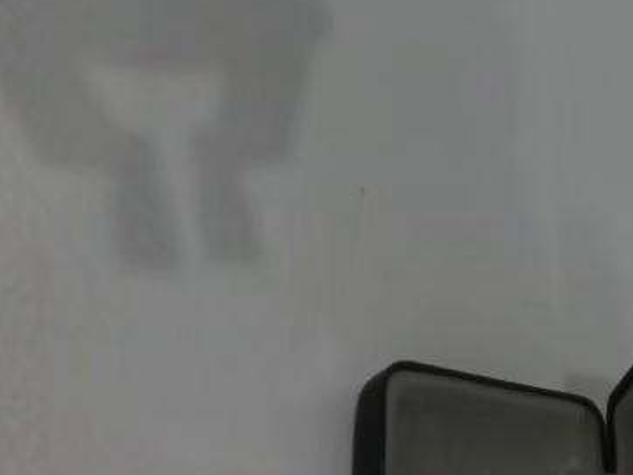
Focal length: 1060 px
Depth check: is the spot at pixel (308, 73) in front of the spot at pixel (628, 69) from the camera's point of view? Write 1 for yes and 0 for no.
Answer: 1
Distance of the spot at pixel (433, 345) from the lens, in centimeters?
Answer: Roughly 26.6 cm
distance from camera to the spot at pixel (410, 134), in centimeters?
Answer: Roughly 29.2 cm
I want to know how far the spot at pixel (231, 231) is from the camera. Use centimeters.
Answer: Roughly 25.7 cm
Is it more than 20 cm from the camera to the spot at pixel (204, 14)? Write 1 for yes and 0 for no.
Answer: 1
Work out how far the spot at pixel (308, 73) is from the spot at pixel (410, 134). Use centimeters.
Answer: Roughly 3.2 cm
